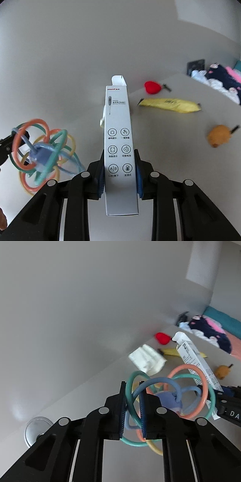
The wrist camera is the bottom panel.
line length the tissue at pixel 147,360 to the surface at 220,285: 117 inches
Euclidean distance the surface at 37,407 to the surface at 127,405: 7 inches
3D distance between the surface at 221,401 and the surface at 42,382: 10 inches
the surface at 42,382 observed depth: 7 inches
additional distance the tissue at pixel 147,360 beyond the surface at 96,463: 10 inches
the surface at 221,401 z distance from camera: 5 inches
